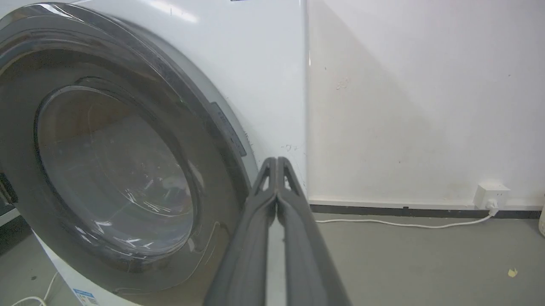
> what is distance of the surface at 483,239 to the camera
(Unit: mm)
705 millimeters.
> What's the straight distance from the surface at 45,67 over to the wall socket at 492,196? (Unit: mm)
1238 millimeters.
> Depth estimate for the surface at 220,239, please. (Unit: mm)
268 millimeters.
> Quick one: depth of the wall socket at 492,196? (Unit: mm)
730 millimeters.
